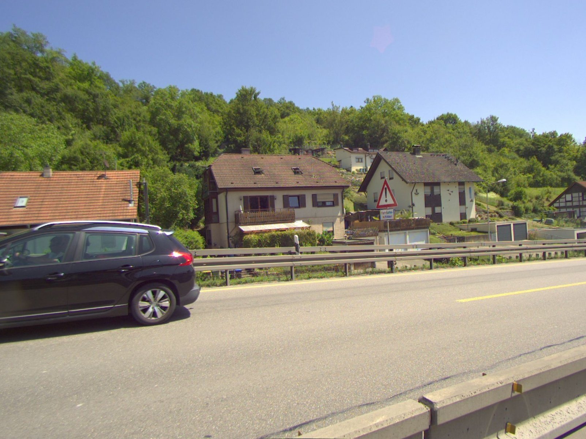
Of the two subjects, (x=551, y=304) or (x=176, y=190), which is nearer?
(x=551, y=304)

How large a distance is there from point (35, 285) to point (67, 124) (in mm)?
57244

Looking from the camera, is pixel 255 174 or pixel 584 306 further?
pixel 255 174

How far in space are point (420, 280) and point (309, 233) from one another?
21069 mm

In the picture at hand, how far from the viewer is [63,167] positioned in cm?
3804

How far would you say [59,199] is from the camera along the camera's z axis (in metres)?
29.6

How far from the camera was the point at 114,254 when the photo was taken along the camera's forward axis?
561cm

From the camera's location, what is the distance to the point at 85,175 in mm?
32116

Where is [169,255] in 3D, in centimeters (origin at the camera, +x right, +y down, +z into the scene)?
(-216, 60, 643)

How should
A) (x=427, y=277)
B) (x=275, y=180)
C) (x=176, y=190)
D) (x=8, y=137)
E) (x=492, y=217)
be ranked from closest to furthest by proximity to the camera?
(x=427, y=277)
(x=176, y=190)
(x=275, y=180)
(x=8, y=137)
(x=492, y=217)

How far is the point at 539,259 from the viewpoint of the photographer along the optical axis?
15.0m

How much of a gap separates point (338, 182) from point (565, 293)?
28.4 m

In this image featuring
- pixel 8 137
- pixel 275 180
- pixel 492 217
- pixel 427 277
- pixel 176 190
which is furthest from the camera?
pixel 492 217

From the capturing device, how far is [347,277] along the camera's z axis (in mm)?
10162

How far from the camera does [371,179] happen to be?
181 ft

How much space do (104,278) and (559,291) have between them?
920 centimetres

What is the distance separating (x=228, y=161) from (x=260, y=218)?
7.21 metres

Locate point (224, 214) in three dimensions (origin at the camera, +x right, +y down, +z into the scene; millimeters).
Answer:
(-5977, -448, 31890)

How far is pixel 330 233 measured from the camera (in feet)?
118

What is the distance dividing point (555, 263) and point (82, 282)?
15742mm

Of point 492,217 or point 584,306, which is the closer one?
point 584,306

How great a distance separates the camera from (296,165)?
1464 inches

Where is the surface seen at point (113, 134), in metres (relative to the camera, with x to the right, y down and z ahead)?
(-27.00, -12.33, 55.68)
